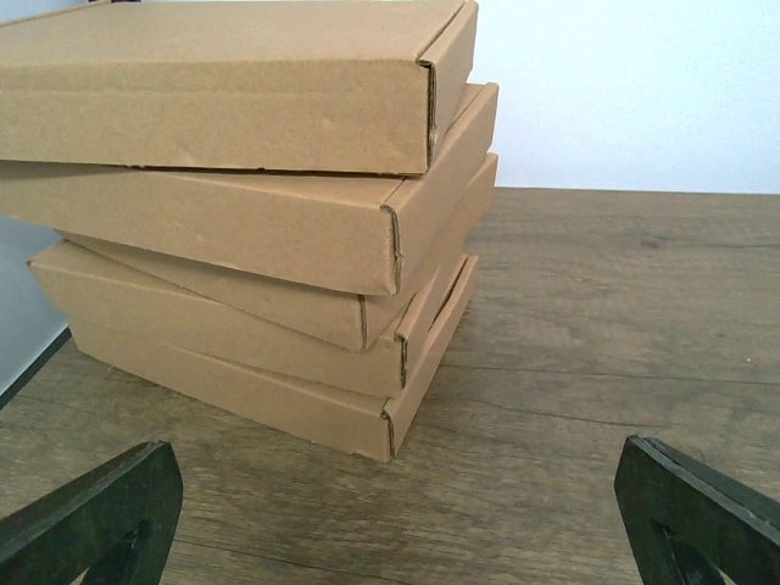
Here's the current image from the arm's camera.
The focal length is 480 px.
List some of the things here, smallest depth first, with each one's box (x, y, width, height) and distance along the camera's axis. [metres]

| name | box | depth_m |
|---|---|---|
| brown cardboard box | [0, 0, 478, 174] | 0.130 |
| brown cardboard box | [0, 84, 497, 211] | 0.140 |
| brown cardboard box | [62, 155, 435, 196] | 0.170 |
| brown cardboard box | [69, 257, 408, 205] | 0.204 |
| brown cardboard box | [30, 243, 433, 154] | 0.232 |

